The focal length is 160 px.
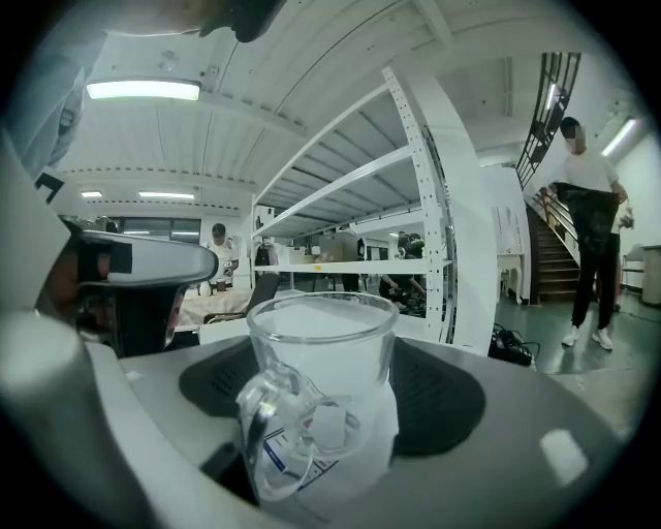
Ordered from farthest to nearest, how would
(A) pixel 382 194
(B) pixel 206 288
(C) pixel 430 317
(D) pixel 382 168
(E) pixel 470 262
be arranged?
(B) pixel 206 288 → (A) pixel 382 194 → (E) pixel 470 262 → (D) pixel 382 168 → (C) pixel 430 317

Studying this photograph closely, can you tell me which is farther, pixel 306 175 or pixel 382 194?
pixel 306 175

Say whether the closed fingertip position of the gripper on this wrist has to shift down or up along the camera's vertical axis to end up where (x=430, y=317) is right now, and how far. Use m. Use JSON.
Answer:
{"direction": "down", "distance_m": 0.126}

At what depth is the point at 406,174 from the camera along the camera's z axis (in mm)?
637

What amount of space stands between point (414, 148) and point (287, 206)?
184.0cm

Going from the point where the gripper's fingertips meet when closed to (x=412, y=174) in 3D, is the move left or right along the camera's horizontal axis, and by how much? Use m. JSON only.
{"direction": "right", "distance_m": 0.412}

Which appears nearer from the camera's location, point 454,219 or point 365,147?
point 454,219

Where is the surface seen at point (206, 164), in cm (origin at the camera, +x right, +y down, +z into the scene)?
(-215.5, -170.2, 208.2)

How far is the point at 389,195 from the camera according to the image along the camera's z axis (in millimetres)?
891

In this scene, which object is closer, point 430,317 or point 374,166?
point 430,317

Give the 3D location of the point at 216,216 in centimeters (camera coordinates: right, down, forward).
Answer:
(-346.7, -138.4, 416.0)

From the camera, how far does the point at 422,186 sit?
0.43m

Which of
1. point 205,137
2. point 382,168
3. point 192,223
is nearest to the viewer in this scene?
point 382,168

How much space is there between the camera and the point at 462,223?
0.65m

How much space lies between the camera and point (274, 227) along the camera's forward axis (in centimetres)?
147.0

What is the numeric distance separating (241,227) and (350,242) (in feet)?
15.11

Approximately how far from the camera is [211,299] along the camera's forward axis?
3.945 ft

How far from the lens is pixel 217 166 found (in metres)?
2.23

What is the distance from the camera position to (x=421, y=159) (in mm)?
422

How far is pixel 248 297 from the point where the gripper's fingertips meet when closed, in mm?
1581

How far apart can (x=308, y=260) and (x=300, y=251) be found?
277mm

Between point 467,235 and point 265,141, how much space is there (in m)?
2.61

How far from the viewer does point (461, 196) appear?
0.63 meters

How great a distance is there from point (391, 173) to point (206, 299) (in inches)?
65.62

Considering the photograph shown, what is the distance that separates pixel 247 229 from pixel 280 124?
153.23 inches

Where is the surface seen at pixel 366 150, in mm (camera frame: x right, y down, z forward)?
(278, -806, 983)

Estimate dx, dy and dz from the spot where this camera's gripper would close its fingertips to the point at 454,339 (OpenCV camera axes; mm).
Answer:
(701, 376, 555)
